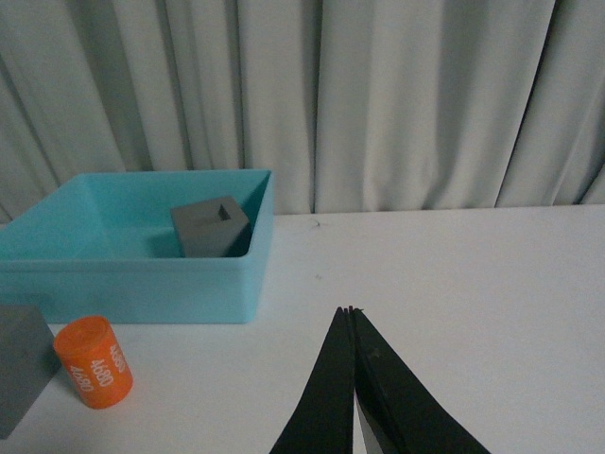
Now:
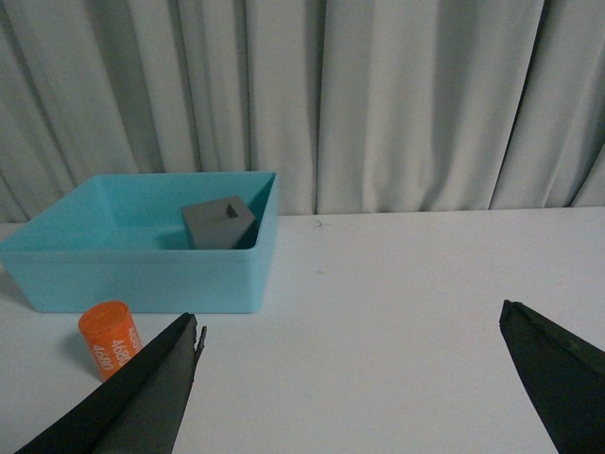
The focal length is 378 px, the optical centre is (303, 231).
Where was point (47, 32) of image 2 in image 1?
[21, 19]
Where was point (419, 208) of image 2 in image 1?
[422, 206]
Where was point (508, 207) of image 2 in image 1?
[515, 205]
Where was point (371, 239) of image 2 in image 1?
[372, 240]
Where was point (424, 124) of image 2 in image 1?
[428, 118]
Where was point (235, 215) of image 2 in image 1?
[228, 217]
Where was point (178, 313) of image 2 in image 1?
[167, 324]
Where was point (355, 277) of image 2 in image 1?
[356, 282]
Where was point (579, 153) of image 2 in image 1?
[590, 148]
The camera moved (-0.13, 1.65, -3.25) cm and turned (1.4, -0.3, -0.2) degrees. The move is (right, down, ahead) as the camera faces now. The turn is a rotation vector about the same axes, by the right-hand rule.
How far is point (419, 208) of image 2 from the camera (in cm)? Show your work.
Match in image 1: (422, 206)
Lens distortion: small
Without the rotation = (422, 206) rotated by (-1.4, 0.3, 0.2) degrees = (424, 216)
Parallax in y = 216 - 208 = 8 px, too small to triangulate
Depth by eye ≈ 72.1 cm
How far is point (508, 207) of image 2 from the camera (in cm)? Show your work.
Match in image 1: (515, 205)
Lens distortion: small
Without the rotation = (515, 205) rotated by (-1.4, 0.3, 0.2) degrees = (517, 215)
Parallax in x = 517 - 508 = 9 px, too small to triangulate
Depth by eye ≈ 70.5 cm
